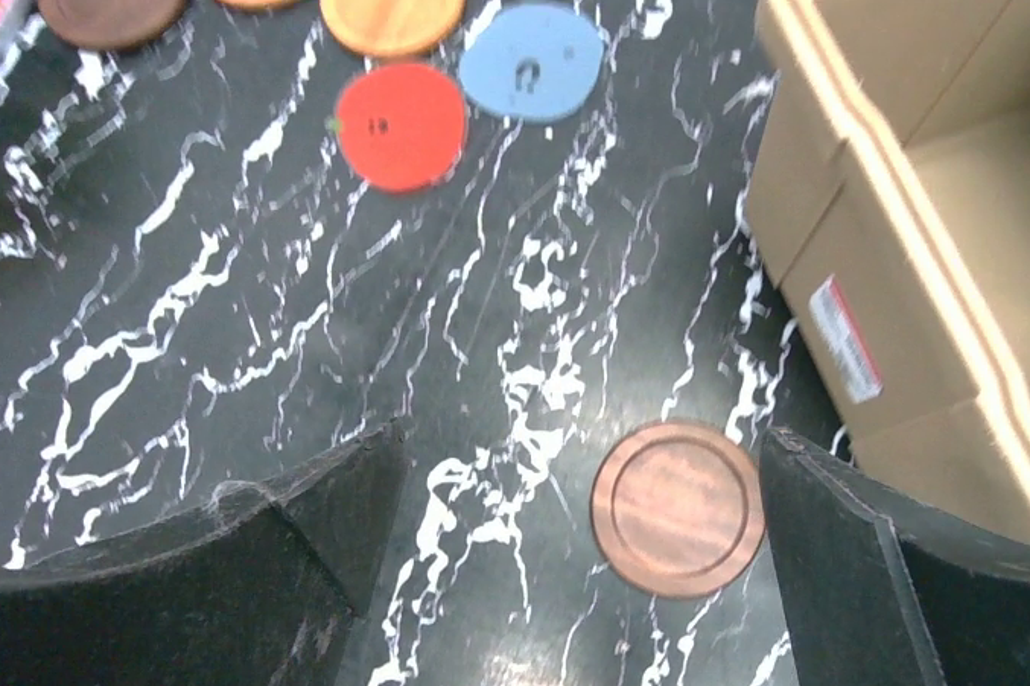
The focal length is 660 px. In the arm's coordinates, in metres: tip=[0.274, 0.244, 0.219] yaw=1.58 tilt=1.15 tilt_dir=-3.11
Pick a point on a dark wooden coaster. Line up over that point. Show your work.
Dark wooden coaster: pixel (674, 489)
Where the gripper would land: (605, 501)
Error right in the picture ~ 0.035 m
Error up in the picture ~ 0.006 m
Picture right, in the arm's axes = (cos(yaw), sin(yaw)) = (cos(1.58), sin(1.58)) = (-0.009, 1.000)
Picture up, in the arm's axes = (-sin(yaw), cos(yaw)) = (-1.000, -0.009)
Move = error right * picture right + error up * picture up = 0.035 * (-0.009, 1.000) + 0.006 * (-1.000, -0.009) = (-0.006, 0.035) m
Target = tip + move = (0.274, 0.244) + (-0.006, 0.035) = (0.268, 0.279) m
Length of the move = sqrt((-0.006)**2 + 0.035**2) = 0.036 m
Lined up before moving (within 0.02 m)? 0.036 >= 0.02, so no
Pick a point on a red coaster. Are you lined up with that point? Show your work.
Red coaster: pixel (402, 108)
Where the gripper would land: (605, 501)
Error right in the picture ~ -0.122 m
Error up in the picture ~ 0.232 m
Picture right, in the arm's axes = (cos(yaw), sin(yaw)) = (cos(1.58), sin(1.58)) = (-0.009, 1.000)
Picture up, in the arm's axes = (-sin(yaw), cos(yaw)) = (-1.000, -0.009)
Move = error right * picture right + error up * picture up = -0.122 * (-0.009, 1.000) + 0.232 * (-1.000, -0.009) = (-0.231, -0.124) m
Target = tip + move = (0.274, 0.244) + (-0.231, -0.124) = (0.043, 0.120) m
Length of the move = sqrt((-0.231)**2 + (-0.124)**2) = 0.262 m
Lined up (within 0.02 m)? 0.262 >= 0.02, so no
